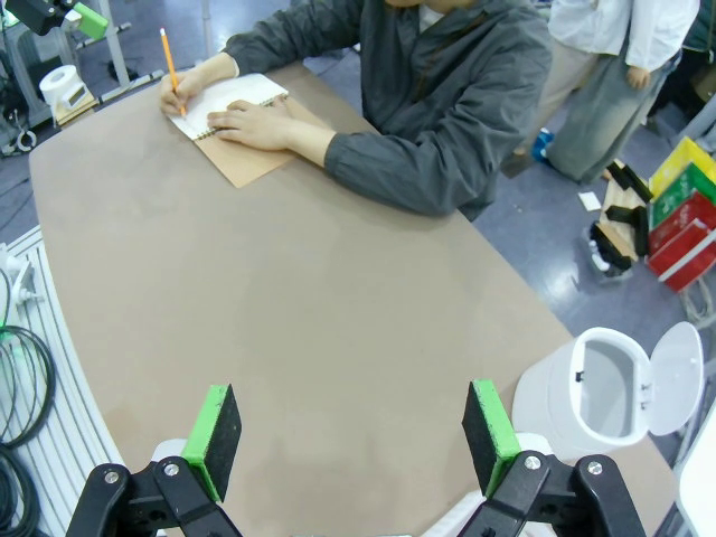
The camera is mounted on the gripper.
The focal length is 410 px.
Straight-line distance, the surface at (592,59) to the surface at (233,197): 151.1 cm.
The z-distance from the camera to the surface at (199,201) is 57.7 cm.
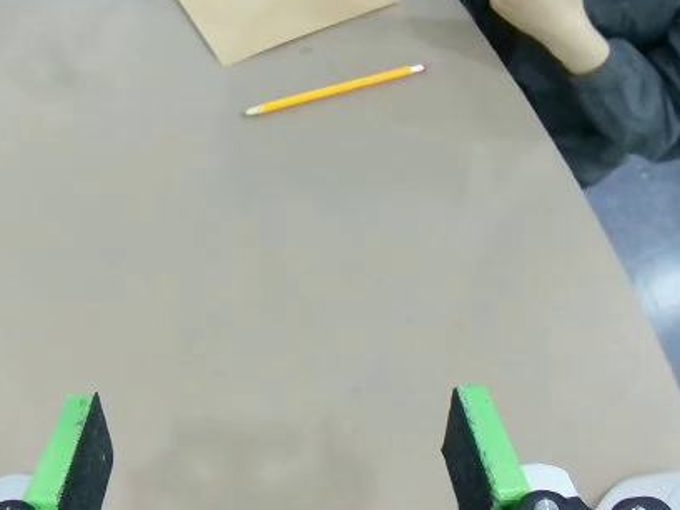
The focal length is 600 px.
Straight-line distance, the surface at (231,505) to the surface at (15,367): 18.6 cm.
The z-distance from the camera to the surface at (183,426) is 40.2 cm.
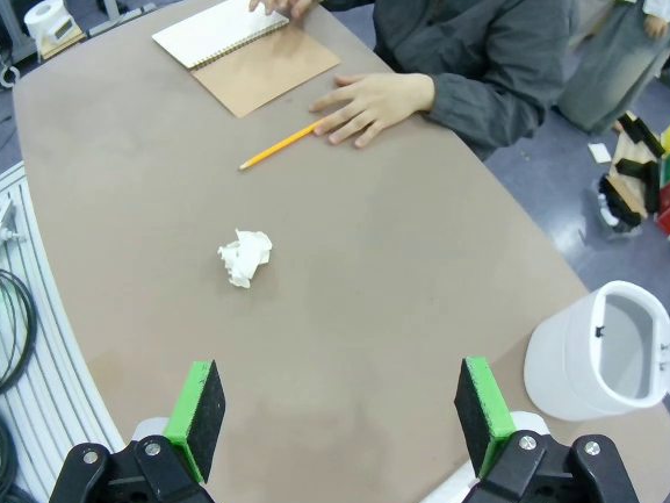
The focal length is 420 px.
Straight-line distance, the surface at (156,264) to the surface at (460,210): 39.7 cm.
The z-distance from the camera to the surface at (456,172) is 57.5 cm.
